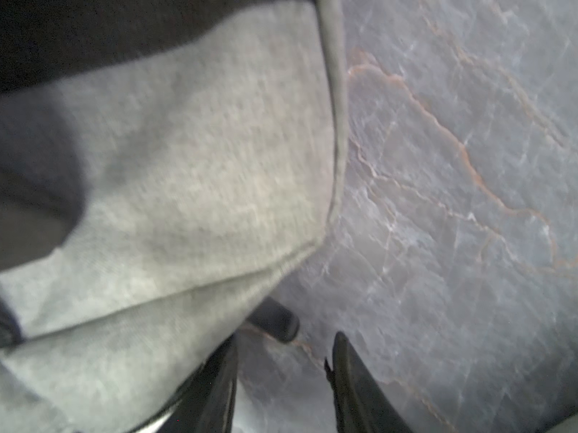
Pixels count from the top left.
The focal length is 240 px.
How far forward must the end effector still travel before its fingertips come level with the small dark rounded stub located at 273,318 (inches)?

Approx. 0.3 in

